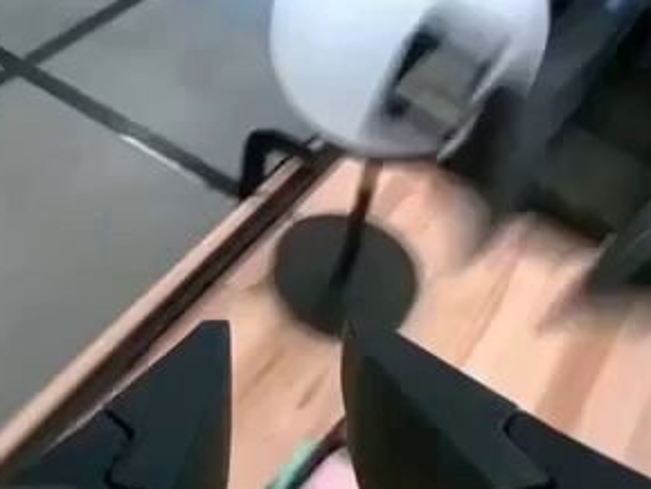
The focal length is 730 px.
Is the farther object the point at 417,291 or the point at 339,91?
the point at 417,291

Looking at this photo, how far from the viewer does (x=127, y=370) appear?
2.174ft

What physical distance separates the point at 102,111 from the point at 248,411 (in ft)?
5.716

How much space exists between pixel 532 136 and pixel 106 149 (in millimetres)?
1947

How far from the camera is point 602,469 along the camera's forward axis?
0.218ft

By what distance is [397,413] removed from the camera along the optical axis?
0.083 metres

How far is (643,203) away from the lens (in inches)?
11.47

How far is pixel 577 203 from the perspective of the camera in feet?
0.986

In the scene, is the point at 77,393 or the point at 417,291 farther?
the point at 417,291

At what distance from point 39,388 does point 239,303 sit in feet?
3.254

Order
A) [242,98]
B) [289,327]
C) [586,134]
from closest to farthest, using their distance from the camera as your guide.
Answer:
[586,134] < [289,327] < [242,98]

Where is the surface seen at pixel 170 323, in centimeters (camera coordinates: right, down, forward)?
(-15.4, 7.7, 70.3)

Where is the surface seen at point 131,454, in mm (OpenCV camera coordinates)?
(-18, 19, 64)

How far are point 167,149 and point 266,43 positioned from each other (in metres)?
0.686

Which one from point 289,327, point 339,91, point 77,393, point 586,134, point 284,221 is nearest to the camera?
point 586,134

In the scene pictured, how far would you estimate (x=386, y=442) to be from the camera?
0.087 metres

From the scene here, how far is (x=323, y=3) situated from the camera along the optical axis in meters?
0.505

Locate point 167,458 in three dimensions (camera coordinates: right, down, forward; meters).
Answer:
(-0.014, 0.019, 0.064)

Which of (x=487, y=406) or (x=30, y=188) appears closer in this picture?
(x=487, y=406)

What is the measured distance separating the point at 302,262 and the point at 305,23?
303mm

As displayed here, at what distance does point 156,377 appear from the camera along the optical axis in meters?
0.082

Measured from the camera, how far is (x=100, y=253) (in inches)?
71.35

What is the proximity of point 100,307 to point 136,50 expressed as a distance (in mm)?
1101
